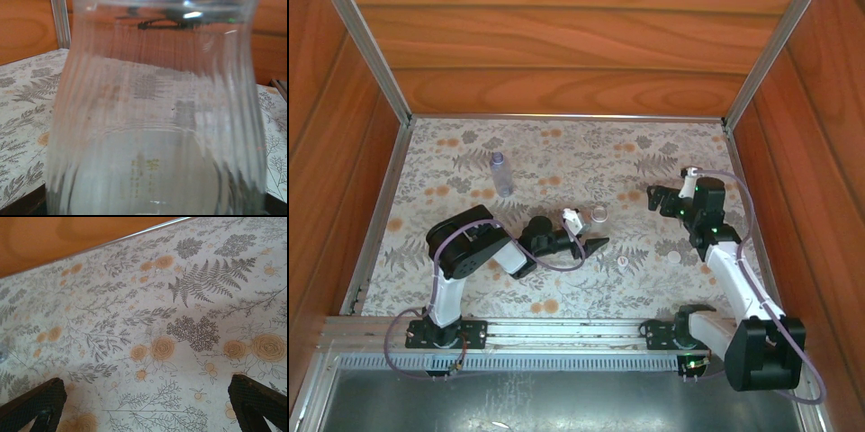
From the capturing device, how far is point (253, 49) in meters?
0.48

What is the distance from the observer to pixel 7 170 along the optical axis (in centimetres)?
19.8

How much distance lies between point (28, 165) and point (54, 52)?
495 millimetres

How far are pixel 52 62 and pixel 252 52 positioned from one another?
1.886 ft

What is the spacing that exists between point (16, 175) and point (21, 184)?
15 mm

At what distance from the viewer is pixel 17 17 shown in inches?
20.46

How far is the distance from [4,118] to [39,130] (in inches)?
2.75

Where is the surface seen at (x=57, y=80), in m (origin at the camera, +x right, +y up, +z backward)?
(-0.203, 0.062, -0.408)

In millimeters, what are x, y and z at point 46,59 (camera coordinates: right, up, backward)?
(-298, 148, -532)

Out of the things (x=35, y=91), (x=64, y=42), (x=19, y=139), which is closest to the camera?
(x=19, y=139)

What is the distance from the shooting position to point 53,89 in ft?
1.22

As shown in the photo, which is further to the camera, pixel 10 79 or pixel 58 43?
pixel 58 43

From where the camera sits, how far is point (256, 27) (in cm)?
46.0

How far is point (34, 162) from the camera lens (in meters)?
0.21

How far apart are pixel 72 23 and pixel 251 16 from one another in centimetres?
59.0

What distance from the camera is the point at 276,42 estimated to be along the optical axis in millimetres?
463

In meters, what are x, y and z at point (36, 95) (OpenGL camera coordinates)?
(-0.213, 0.024, -0.346)

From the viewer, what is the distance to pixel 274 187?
8.03 inches

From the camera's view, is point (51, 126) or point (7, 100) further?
point (7, 100)

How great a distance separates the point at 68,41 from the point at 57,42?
1.70 inches

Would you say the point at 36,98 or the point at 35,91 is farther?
the point at 35,91

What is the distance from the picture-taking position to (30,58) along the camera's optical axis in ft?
1.72

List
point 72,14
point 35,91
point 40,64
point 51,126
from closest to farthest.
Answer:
point 51,126
point 35,91
point 40,64
point 72,14
